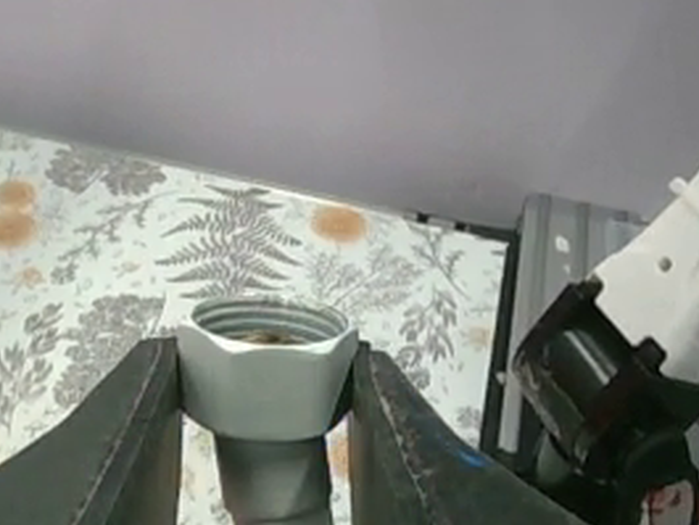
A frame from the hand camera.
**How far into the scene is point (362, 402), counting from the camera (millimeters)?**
120mm

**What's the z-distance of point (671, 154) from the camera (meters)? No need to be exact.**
0.77m

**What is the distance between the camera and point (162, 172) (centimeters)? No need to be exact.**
78cm

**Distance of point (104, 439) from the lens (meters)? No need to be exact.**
0.10m

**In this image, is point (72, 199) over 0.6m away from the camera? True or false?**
True

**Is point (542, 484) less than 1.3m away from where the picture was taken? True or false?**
True

